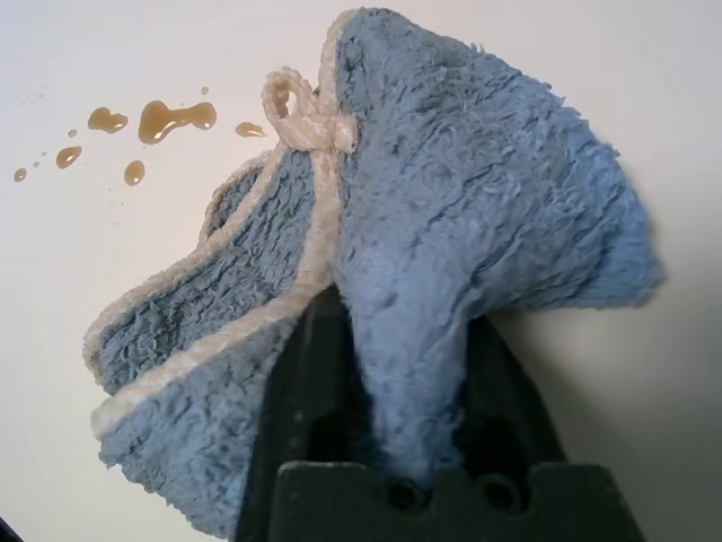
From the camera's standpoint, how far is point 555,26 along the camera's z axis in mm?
130

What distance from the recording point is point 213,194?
0.513 feet

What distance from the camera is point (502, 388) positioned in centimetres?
8.1

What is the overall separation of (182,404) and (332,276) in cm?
4.7

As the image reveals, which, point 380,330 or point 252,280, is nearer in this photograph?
point 380,330

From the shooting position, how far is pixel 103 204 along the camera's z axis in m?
0.179

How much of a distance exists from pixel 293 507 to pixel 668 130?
0.405 ft

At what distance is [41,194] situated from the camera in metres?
0.194

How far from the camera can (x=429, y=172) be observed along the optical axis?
0.311 feet

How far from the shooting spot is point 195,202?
16.0 centimetres

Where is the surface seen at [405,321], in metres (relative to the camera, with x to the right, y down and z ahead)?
(0.010, 0.010, 0.086)

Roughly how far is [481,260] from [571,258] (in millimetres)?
24

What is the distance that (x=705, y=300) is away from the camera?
0.342ft

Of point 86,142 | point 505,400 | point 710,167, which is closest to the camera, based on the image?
point 505,400

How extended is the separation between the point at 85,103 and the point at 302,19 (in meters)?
0.111

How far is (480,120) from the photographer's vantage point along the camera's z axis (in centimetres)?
9.9

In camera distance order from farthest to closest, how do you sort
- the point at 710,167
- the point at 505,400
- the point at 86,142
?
the point at 86,142 → the point at 710,167 → the point at 505,400

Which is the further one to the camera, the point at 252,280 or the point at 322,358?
the point at 252,280

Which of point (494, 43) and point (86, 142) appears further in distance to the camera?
point (86, 142)

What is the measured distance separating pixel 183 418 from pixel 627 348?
0.109 meters

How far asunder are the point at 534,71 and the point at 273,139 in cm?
8.6

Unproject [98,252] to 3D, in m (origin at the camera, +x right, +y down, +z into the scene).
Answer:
(-0.100, -0.007, 0.172)

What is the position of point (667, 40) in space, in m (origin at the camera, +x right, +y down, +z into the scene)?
(0.083, -0.061, 0.117)
